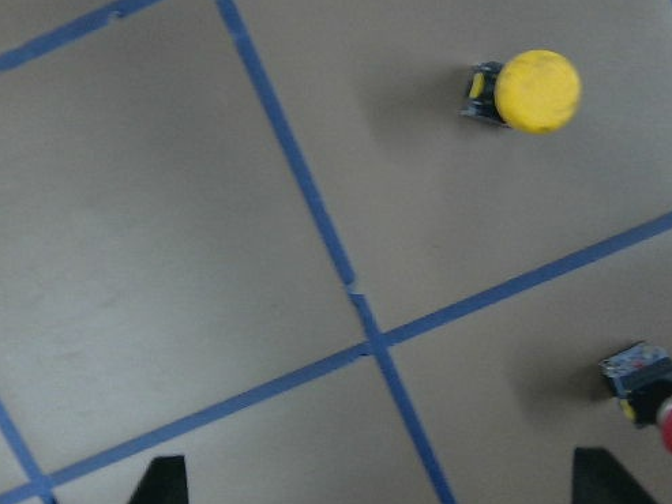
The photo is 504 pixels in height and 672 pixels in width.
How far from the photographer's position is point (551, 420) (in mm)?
420

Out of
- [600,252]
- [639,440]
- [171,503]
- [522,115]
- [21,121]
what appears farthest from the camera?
[639,440]

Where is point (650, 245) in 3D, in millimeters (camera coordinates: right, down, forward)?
(197, -4, 395)

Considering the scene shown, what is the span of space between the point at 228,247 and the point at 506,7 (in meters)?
0.216

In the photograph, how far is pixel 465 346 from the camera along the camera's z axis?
406 mm

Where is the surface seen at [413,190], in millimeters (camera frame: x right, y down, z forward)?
(47, -38, 382)

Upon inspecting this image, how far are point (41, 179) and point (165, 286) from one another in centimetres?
9.7

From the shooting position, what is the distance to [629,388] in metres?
0.395

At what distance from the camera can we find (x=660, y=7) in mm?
362

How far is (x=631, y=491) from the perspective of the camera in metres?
0.124

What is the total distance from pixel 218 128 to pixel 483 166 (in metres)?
0.160

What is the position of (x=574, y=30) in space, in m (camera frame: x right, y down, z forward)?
(0.139, -0.129, 0.364)

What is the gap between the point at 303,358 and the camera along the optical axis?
0.404 m

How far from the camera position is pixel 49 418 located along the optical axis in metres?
0.406

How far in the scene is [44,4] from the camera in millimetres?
350

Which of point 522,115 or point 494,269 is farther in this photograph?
point 494,269

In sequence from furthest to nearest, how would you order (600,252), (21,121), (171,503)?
(600,252)
(21,121)
(171,503)

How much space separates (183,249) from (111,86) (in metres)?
0.104

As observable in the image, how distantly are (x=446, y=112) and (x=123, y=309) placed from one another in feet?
0.759

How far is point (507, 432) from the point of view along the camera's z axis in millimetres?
421

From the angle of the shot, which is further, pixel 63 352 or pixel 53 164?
pixel 63 352

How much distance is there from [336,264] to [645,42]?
0.225 meters
